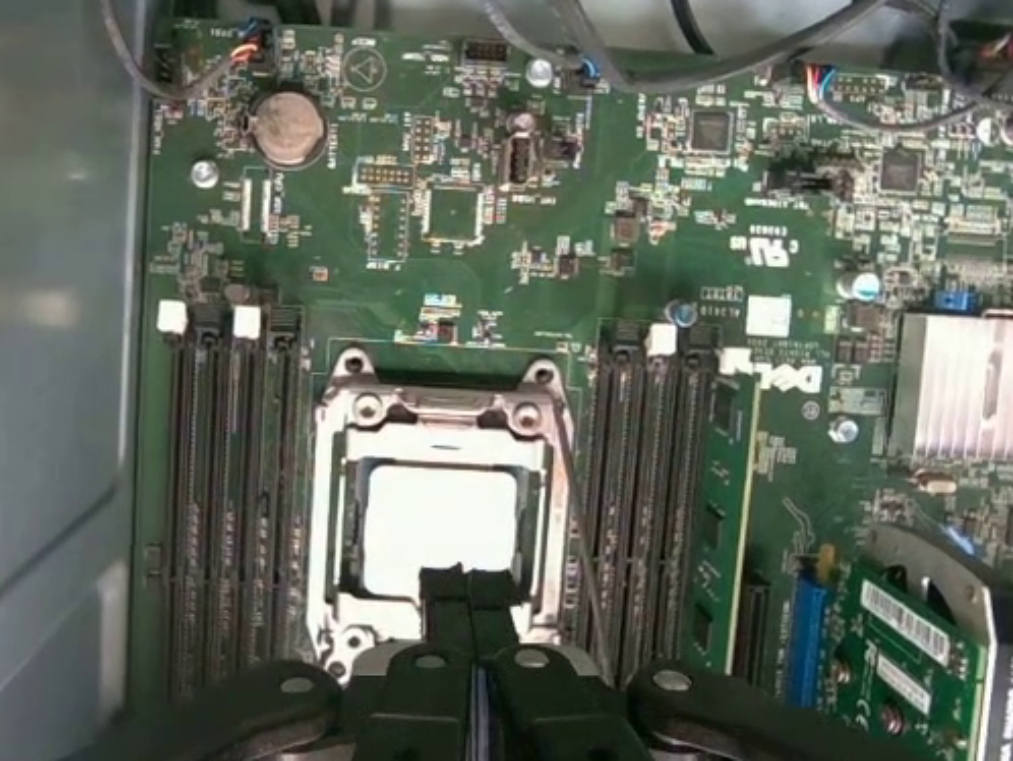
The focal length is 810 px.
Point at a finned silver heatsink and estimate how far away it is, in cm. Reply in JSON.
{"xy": [983, 387], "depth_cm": 23.5}
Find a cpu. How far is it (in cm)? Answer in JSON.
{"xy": [434, 525], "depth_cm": 23.7}
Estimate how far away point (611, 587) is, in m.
0.247
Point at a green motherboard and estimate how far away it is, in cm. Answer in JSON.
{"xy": [444, 204], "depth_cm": 23.9}
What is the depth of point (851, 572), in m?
0.227
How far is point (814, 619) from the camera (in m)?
0.239
